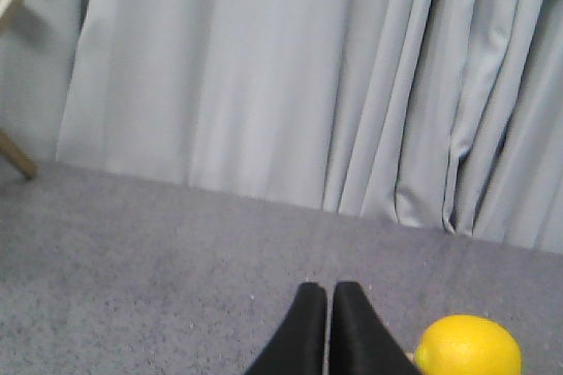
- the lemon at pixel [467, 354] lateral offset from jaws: Right: 103 mm
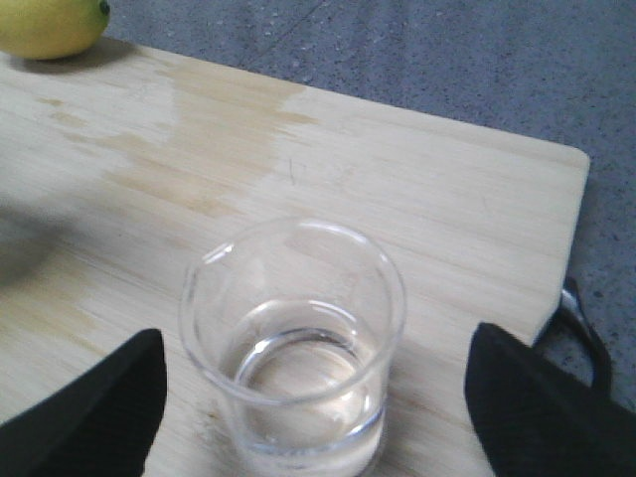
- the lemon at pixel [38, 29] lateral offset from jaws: Left: 161 mm
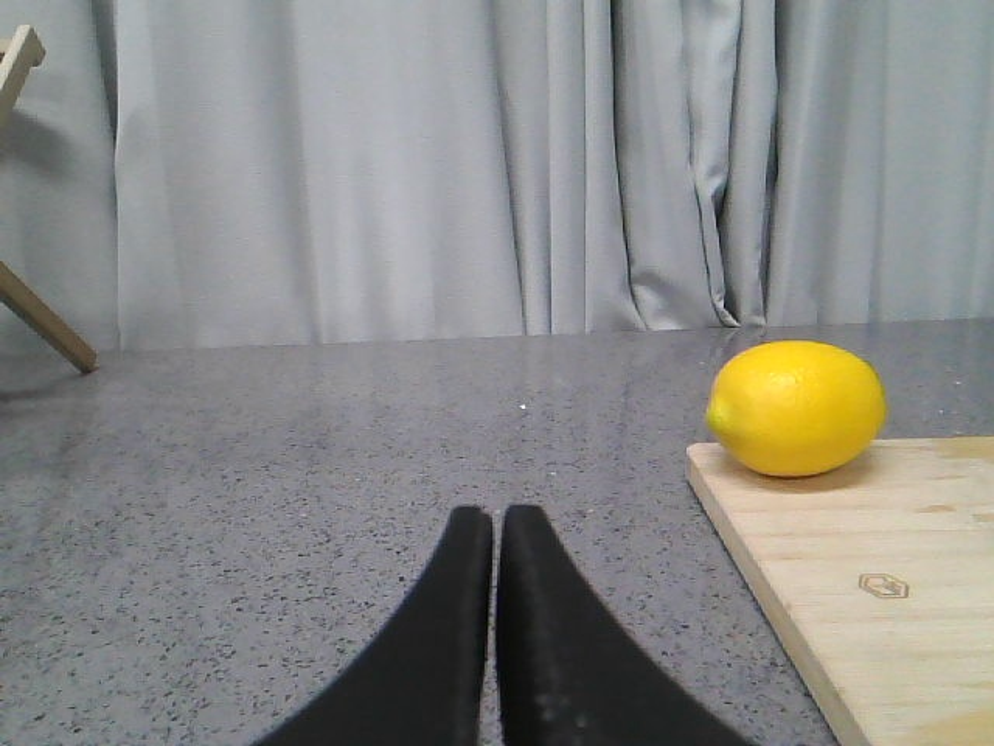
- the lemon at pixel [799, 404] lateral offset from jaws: Right: 136 mm
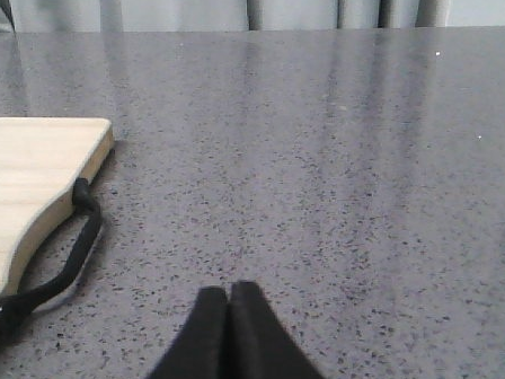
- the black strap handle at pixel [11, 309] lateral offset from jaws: Left: 84 mm
